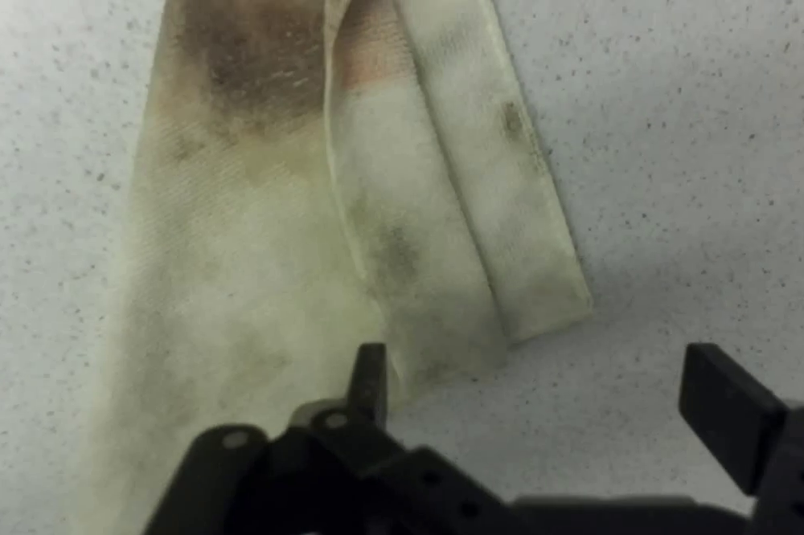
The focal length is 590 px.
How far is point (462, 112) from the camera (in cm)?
22.8
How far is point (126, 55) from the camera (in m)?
0.204
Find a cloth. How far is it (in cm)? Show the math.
Position in the image: (346, 223)
Opposite edges: (116, 288), (586, 288)
Size in the image = 586 - 116 = 470 px
Real size ≈ 19.8 cm
Depth = focal length * real size / size in the image = 590 * 19.8 / 470 = 24.9 cm
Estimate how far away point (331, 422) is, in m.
0.116
